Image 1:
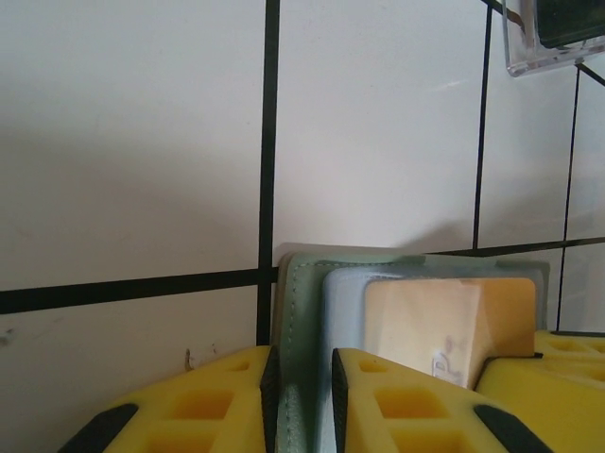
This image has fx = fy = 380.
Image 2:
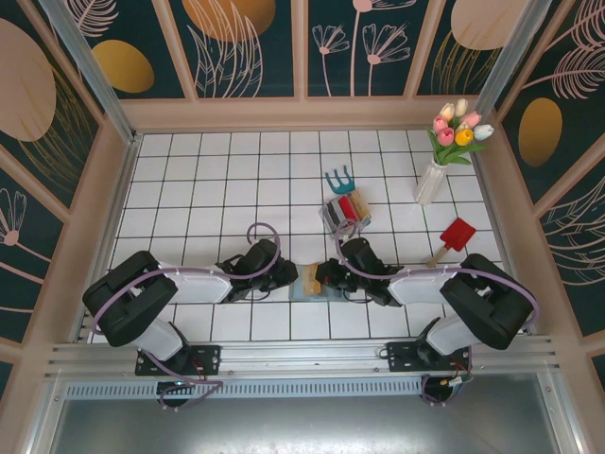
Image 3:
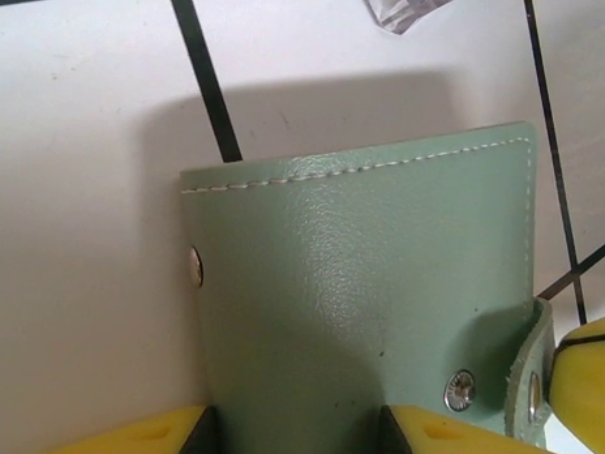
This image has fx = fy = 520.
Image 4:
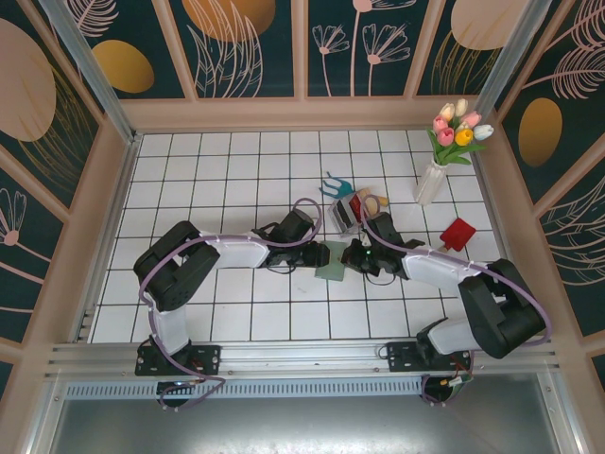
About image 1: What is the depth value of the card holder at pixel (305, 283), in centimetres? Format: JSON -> {"estimate_cm": 9.8}
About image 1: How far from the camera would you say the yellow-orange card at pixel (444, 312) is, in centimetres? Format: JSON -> {"estimate_cm": 12.0}
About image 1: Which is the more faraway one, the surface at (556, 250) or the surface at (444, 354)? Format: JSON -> {"estimate": "surface at (556, 250)"}
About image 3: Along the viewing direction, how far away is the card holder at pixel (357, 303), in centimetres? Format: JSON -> {"estimate_cm": 8.6}
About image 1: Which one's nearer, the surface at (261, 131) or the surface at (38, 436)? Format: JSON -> {"estimate": "surface at (38, 436)"}
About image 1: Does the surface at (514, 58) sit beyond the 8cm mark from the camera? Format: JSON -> {"estimate": true}
